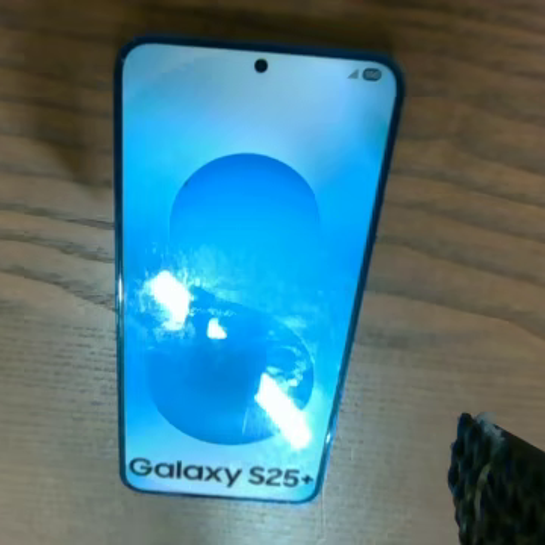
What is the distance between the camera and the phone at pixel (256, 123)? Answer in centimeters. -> roughly 13.0 centimeters
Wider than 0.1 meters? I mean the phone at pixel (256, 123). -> no
